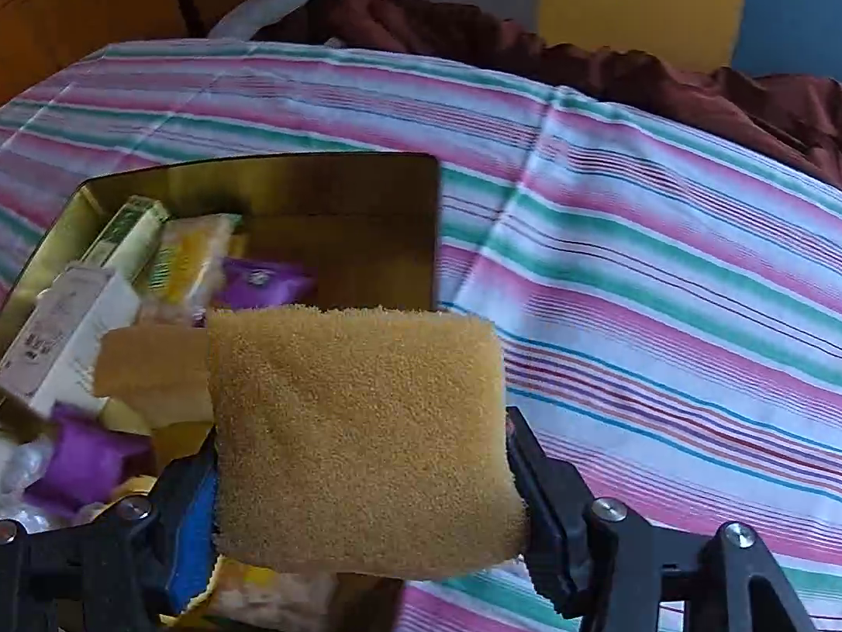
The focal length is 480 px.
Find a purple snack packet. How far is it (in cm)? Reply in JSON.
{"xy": [253, 282], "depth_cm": 25.6}
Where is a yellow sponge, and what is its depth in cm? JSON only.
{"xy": [360, 426], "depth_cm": 8.7}
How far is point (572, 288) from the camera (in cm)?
25.9
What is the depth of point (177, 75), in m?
0.505
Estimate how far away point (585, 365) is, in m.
0.228
